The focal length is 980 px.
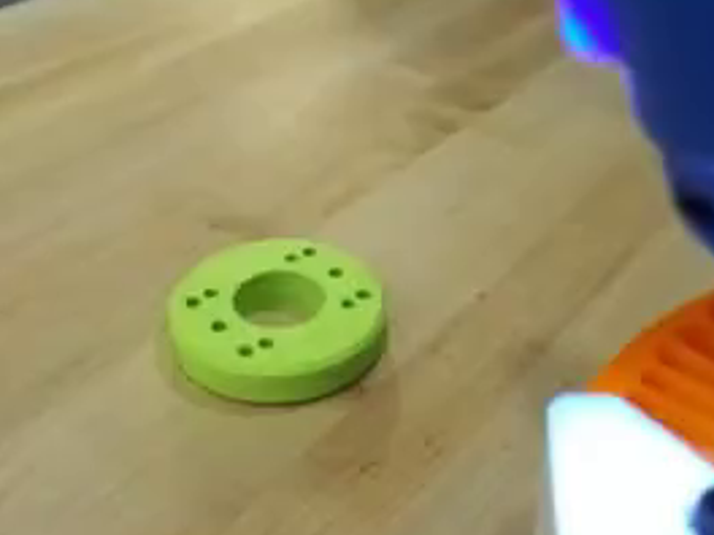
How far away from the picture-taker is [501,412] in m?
0.39

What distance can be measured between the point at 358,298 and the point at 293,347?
0.126 ft

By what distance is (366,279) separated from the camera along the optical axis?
0.43 m

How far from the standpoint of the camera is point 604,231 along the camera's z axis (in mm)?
495

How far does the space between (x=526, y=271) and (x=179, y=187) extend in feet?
0.60

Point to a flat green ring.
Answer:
(277, 314)

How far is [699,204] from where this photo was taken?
9.3 cm

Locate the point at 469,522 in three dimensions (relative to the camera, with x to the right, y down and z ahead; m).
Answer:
(0.040, 0.092, 0.349)

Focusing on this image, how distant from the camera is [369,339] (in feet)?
1.32

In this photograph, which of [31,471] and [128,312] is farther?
[128,312]

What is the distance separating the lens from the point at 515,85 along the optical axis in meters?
0.62

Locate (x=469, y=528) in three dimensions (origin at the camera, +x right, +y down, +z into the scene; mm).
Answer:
(40, 93, 347)

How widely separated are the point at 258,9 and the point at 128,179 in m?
0.23

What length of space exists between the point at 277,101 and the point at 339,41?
0.09m

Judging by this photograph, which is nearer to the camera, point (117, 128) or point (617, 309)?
point (617, 309)

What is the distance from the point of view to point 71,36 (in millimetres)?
661

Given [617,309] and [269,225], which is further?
[269,225]

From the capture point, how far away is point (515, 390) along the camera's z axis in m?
0.40
